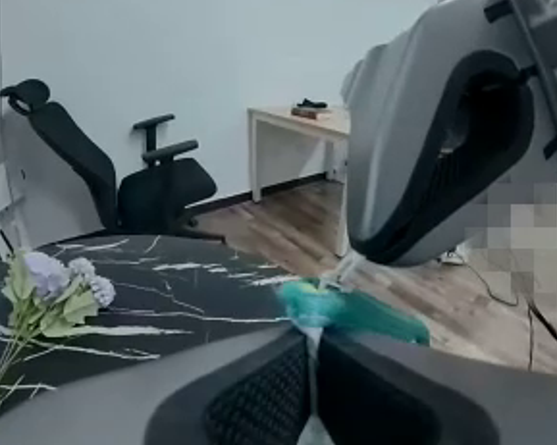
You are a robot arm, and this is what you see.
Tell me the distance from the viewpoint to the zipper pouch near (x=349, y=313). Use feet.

0.4

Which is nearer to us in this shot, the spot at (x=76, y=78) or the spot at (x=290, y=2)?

spot at (x=76, y=78)

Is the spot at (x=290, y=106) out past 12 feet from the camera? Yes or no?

No.

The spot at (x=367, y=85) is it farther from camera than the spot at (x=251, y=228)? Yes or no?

No.

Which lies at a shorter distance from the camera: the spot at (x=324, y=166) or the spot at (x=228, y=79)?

spot at (x=228, y=79)

